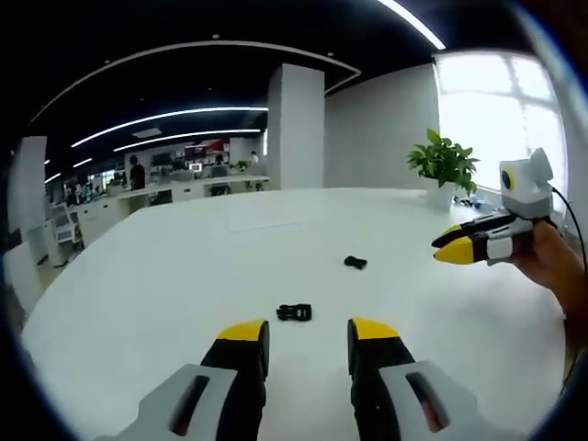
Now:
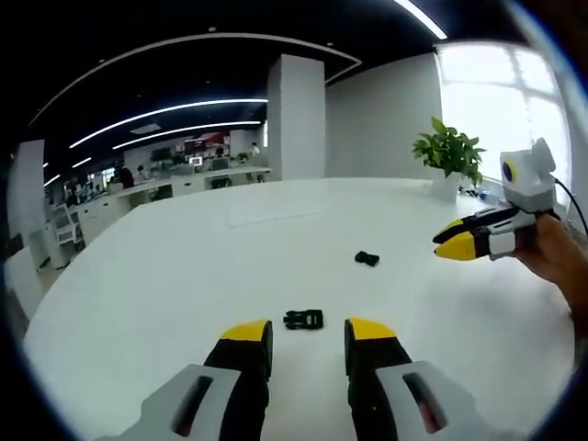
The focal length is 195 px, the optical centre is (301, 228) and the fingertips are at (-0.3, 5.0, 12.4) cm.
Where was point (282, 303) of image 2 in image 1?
[276, 299]
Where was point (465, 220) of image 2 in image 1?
[463, 225]
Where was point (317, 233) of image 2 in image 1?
[312, 240]
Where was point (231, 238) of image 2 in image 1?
[231, 242]
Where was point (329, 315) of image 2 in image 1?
[318, 311]
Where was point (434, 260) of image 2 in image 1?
[430, 266]
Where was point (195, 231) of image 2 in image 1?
[196, 234]
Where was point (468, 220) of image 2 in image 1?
[466, 226]
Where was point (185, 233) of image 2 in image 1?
[186, 236]
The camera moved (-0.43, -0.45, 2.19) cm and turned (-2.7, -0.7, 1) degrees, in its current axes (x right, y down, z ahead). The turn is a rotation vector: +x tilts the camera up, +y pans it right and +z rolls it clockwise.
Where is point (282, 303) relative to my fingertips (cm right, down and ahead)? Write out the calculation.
Same point in image 1: (276, 299)
Lens distortion: small
With the camera's turn undone = (276, 299) rotated by (2.7, 0.7, -1) degrees = (280, 289)
Parallax in y = 289 - 303 = -14 px
Pixels from centre = 289 - 228 = 61 px
Depth = (focal length * move down - pixels from centre * move ahead) / parallax = (195 * (-0.45) - 61 * 2.19) / (-14) = (-87.75 - 133.59) / (-14) = -221.34 / (-14) = 15.8 cm
Right of the camera: about -1.7 cm
Down from the camera: about 6.4 cm
From the fingertips = (right, down, depth) - fingertips = (-1.7, 6.4, 15.8) - (-0.3, 5.0, 12.4) = (-1.4, 1.4, 3.4) cm
Between the fingers? no
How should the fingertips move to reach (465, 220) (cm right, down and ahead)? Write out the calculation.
Same point in image 1: (463, 225)
Lens distortion: too large to triangulate
Depth: about 16.3 cm
Right of the camera: about 18.6 cm
Down from the camera: about -1.0 cm
From the fingertips = (right, down, depth) - fingertips = (18.6, -1.0, 16.3) - (-0.3, 5.0, 12.4) = (18.9, -6.0, 3.9) cm
Between the fingers? no
